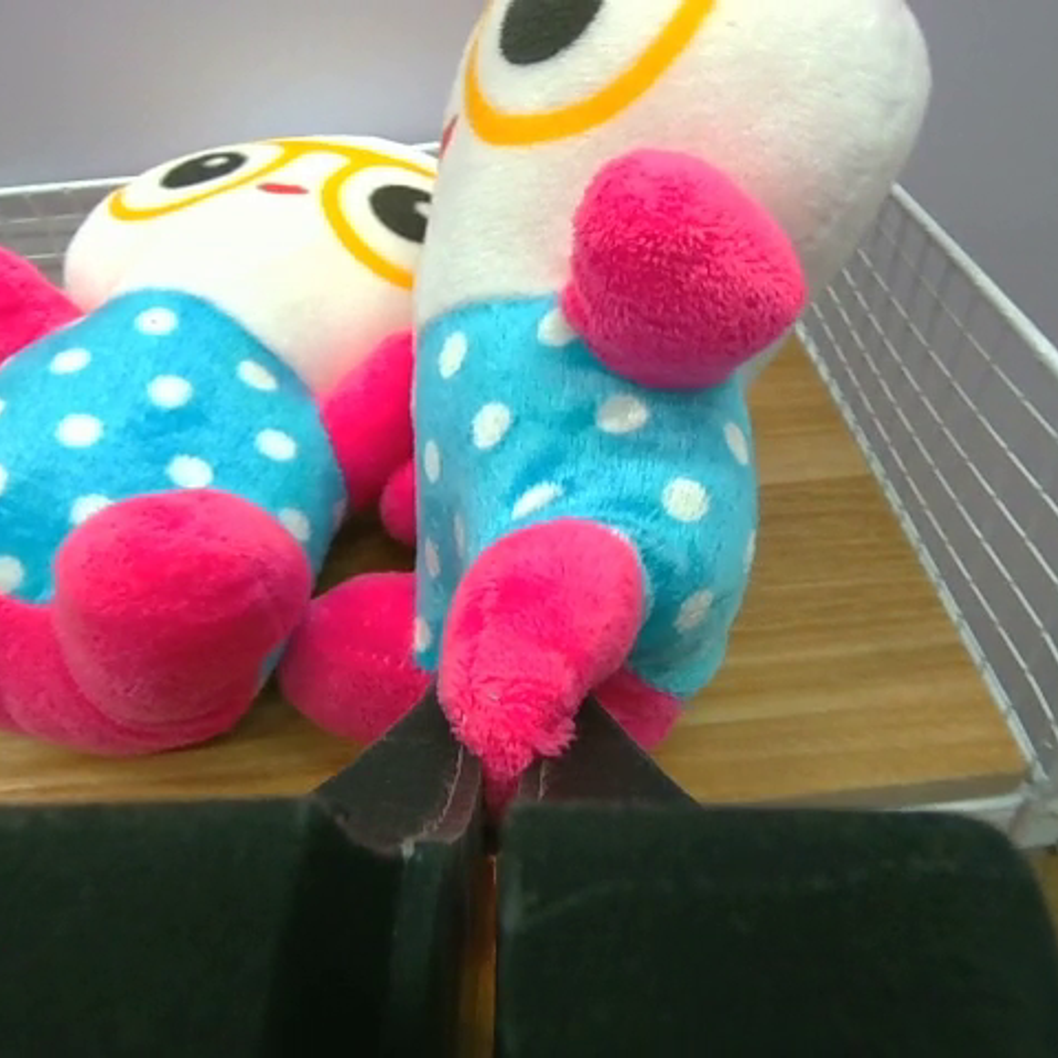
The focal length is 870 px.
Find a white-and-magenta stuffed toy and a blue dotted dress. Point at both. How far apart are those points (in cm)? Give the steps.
White-and-magenta stuffed toy: at (87, 549), depth ~ 13.0 cm
Blue dotted dress: at (532, 435), depth ~ 12.0 cm
Gap across the image ~ 6.9 cm
Depth gap = 13.0 - 12.0 = 1.0 cm
Distance = sqrt(gap across the image**2 + depth gap**2) = sqrt(6.9**2 + 1.0**2) = 7.0 cm
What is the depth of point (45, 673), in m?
0.149
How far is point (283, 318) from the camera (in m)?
0.190
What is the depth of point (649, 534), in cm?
11.3
